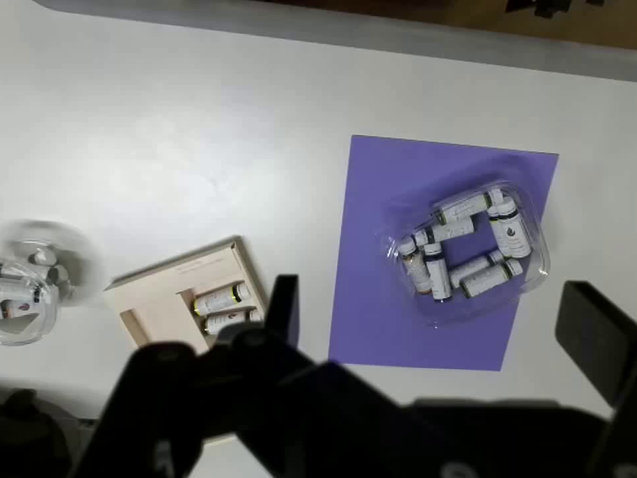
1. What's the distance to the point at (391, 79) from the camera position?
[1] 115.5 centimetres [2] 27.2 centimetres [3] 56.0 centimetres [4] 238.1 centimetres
3
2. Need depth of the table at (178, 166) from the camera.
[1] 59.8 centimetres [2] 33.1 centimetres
1
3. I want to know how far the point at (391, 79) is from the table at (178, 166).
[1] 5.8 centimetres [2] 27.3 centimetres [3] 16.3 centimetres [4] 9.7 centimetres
2
